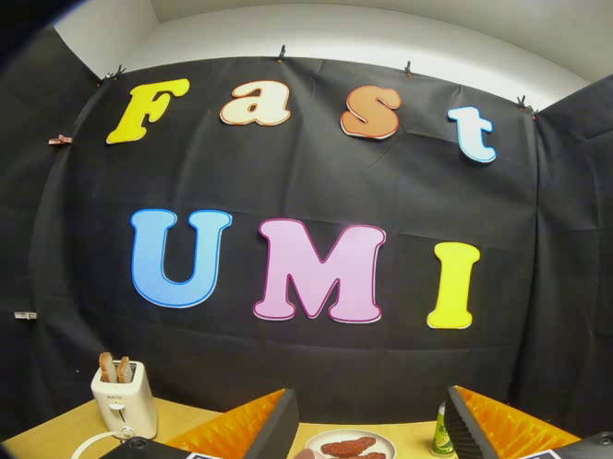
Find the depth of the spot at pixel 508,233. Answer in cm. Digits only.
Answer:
84.8
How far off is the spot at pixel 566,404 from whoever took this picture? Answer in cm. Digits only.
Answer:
51.4
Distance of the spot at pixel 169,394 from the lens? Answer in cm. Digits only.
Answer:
72.6
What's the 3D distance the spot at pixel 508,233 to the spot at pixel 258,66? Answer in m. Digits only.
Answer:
1.118
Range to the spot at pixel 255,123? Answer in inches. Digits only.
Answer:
35.5
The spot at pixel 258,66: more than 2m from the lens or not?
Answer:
No.
